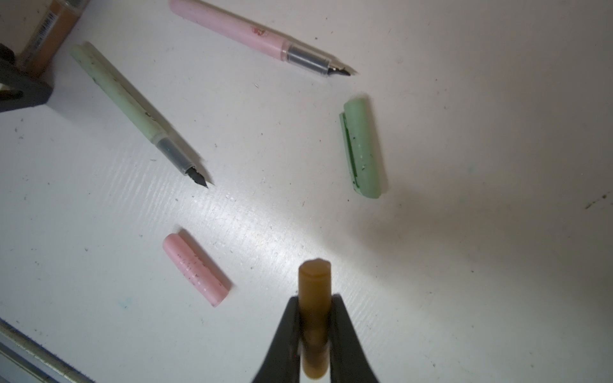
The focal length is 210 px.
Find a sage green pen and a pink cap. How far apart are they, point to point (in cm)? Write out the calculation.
Sage green pen: at (132, 112), depth ≈ 14.2 cm
Pink cap: at (195, 268), depth ≈ 15.0 cm
Gap across the image ≈ 10.7 cm
Depth gap = 15.0 - 14.2 = 0.8 cm
Straight-line distance = √(gap across the image² + depth gap²) = √(10.7² + 0.8²) = 10.7 cm
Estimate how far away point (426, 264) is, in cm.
14.6
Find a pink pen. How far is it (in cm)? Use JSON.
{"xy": [252, 36], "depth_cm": 13.0}
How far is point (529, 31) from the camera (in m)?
0.126
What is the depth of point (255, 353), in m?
0.165
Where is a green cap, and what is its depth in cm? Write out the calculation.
Pixel: (361, 149)
Opposite edges: (345, 151), (374, 146)
Size in the image = √((374 - 345)² + (151 - 146)²) = 29 px
Physical size ≈ 1.8 cm
Distance from the camera = focal length × physical size / size in the image = 210 × 1.8 / 29 = 13.0 cm
